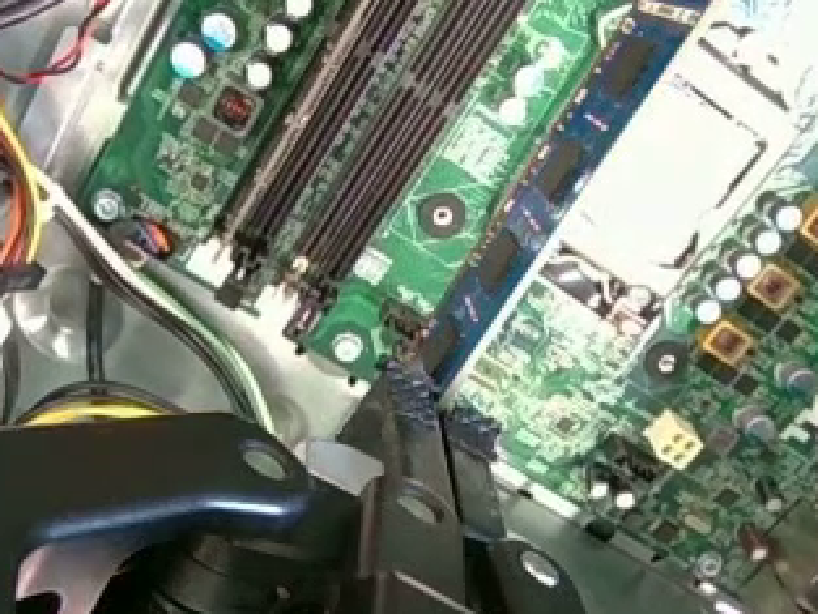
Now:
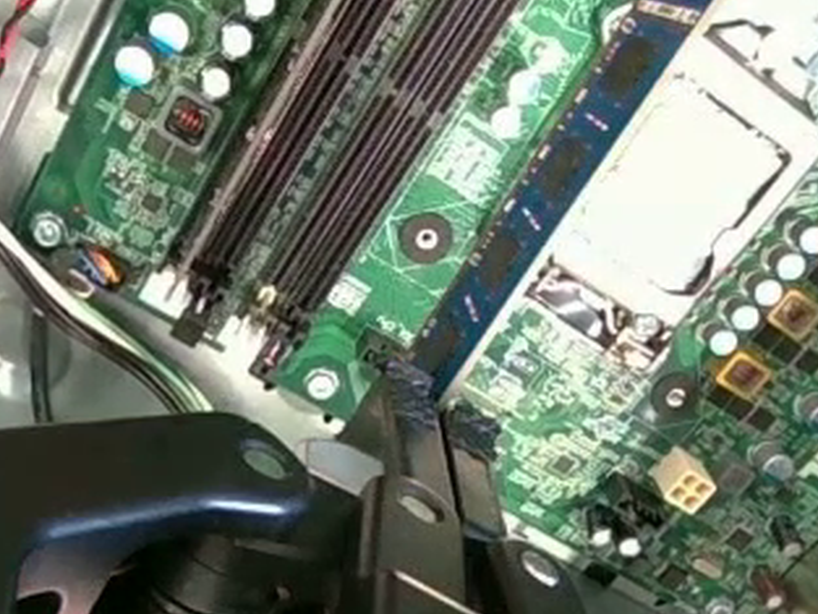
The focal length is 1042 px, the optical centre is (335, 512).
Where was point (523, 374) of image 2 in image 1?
[529, 341]
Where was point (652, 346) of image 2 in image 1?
[644, 315]
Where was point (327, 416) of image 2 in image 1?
[352, 378]
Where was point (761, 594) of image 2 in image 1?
[747, 548]
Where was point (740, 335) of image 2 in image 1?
[724, 305]
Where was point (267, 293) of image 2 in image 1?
[300, 263]
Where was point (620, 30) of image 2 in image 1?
[619, 30]
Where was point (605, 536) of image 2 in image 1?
[602, 490]
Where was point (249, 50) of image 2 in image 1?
[288, 47]
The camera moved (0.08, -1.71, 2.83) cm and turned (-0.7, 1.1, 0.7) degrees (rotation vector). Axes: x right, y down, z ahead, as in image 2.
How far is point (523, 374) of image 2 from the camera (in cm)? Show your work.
Same point in image 1: (529, 341)
Lens distortion: small
Corrected for the turn = (529, 341) rotated by (0.7, -1.1, -0.7) degrees = (507, 326)
Shift in y = 326 − 374 = -48 px
Pixels from centre = 326 − 512 = -186 px
Depth = (focal length × move down − pixels from centre × move ahead) / shift = (1042 × (-1.71) − (-186) × 2.83) / (-48) = (-1781.82 − (-526.38)) / (-48) = -1255.44 / (-48) = 26.2 cm
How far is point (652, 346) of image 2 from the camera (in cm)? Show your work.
Same point in image 1: (644, 315)
Lens distortion: small
Corrected for the turn = (644, 315) rotated by (0.7, -1.1, -0.7) degrees = (621, 299)
Shift in y = 299 − 346 = -47 px
Pixels from centre = 299 − 512 = -213 px
Depth = (focal length × move down − pixels from centre × move ahead) / shift = (1042 × (-1.71) − (-213) × 2.83) / (-47) = (-1781.82 − (-602.79)) / (-47) = -1179.03 / (-47) = 25.1 cm
